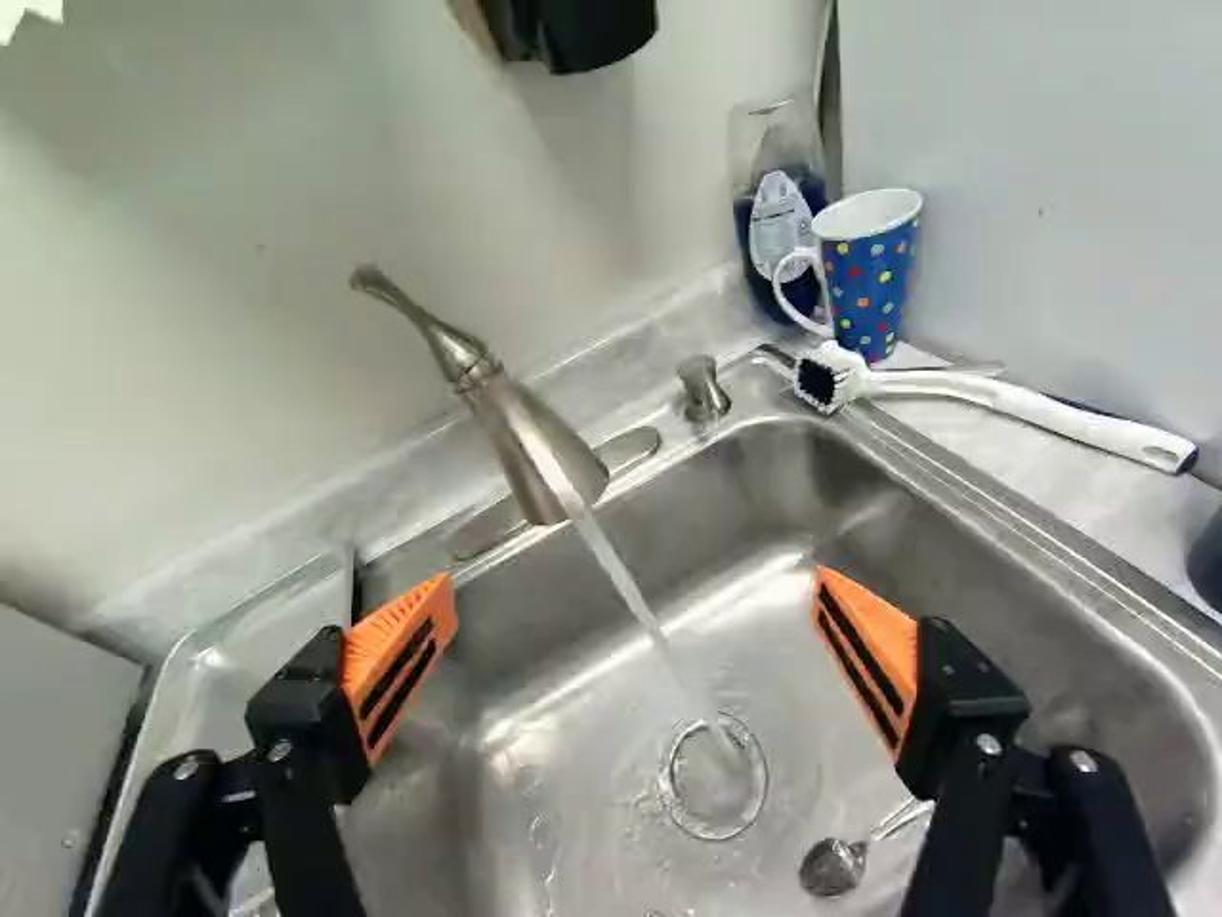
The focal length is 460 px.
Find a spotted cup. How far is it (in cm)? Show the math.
Location: (869, 289)
Opposite edges: (790, 254), (908, 279)
Size in pixels = sqrt((908 - 790)^2 + (279 - 254)^2) = 121 px
Actual size ≈ 10.6 cm
Distance from the camera = focal length * actual size / size in pixels = 460 * 10.6 / 121 = 40.3 cm
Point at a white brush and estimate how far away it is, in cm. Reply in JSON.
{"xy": [991, 400], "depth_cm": 37.9}
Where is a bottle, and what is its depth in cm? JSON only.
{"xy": [772, 214], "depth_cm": 44.5}
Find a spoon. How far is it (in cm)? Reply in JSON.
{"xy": [835, 868], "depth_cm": 38.6}
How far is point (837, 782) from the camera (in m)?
0.431
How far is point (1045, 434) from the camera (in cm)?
35.9
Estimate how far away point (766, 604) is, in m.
0.554
